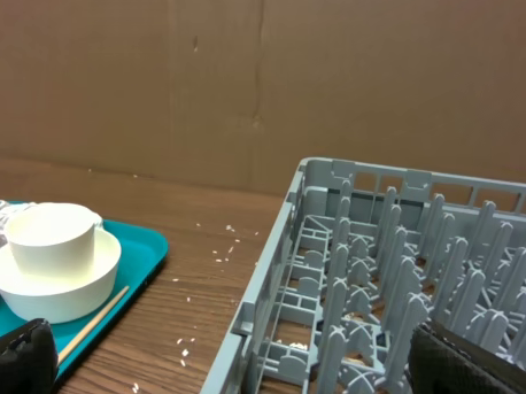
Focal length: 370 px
what sideways move puts the gripper in line with the white dish at pixel x=56, y=298? [mm] No need to be exact. Spell it out.
Left by one hundred fifty millimetres.

how far from the teal tray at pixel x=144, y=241 are the gripper tips right now
[mm] No need to be exact. Spell it out.
Three hundred ninety-seven millimetres.

How far is it, along the gripper's heading, from the fingertips to the white dish at pixel x=56, y=298? [mm] No need to be exact. Spell it out.
One hundred eighty-two millimetres.

